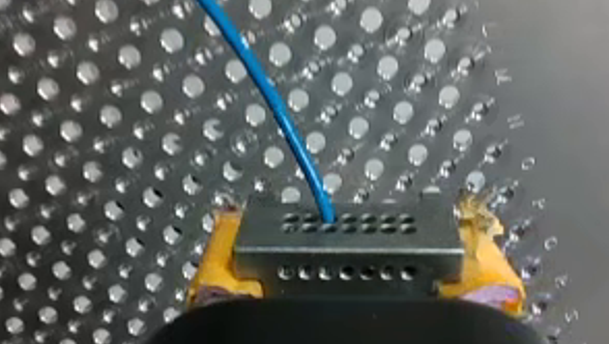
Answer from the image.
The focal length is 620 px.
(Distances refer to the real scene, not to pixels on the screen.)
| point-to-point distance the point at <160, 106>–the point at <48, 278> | 10.9 centimetres |
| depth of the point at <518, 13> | 24.3 centimetres |
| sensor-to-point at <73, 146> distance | 28.7 centimetres |
